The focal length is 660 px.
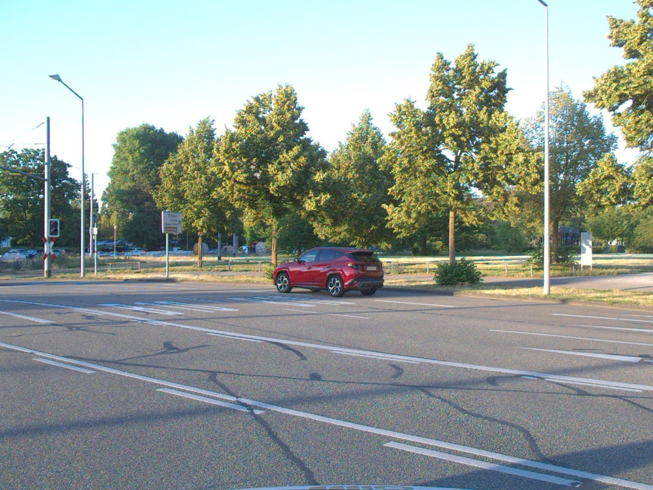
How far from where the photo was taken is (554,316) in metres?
16.2

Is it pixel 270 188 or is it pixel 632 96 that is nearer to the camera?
pixel 632 96

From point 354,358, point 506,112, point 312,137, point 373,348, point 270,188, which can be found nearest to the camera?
point 354,358

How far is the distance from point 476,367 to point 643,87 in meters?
14.3

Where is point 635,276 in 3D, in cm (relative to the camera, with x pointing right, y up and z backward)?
(1416, -136, -3020)

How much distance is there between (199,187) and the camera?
43440 millimetres

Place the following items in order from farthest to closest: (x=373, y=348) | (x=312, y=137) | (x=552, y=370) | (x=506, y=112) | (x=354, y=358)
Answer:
(x=312, y=137)
(x=506, y=112)
(x=373, y=348)
(x=354, y=358)
(x=552, y=370)

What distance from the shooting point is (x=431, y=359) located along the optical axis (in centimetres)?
942

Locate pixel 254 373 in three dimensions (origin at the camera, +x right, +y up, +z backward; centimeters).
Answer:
(-88, -151, -810)

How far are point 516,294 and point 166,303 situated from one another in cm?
1148

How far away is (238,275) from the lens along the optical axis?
125ft

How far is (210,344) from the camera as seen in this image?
10.7 metres

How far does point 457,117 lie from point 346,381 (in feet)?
60.6

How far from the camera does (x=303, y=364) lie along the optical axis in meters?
8.90

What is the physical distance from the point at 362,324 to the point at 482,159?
43.5 feet

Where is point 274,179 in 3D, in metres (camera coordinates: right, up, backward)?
(-2.47, 2.96, -31.51)

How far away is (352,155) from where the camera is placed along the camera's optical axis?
39118 mm

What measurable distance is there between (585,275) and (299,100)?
54.2ft

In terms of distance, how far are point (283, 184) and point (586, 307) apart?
53.1ft

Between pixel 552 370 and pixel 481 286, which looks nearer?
pixel 552 370

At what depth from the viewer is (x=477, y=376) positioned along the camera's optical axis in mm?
8201

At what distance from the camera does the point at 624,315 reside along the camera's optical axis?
1657 centimetres
